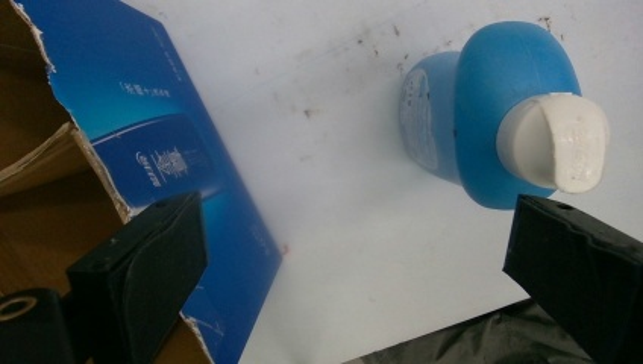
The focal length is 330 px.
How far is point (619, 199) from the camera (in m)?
0.303
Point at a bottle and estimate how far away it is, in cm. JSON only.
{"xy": [505, 132], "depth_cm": 12.0}
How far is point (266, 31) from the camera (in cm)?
28.6
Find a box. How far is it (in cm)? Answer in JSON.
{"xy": [112, 146], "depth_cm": 16.3}
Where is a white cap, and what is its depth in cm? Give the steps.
Position in the image: (552, 138)
Endpoints: (542, 185), (563, 94)
Apparent size = √((563 - 542)² + (185 - 94)²) = 93 px
True size ≈ 3.1 cm
Distance = focal length × true size / apparent size = 330 × 3.1 / 93 = 11.0 cm
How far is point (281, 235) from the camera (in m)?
0.327
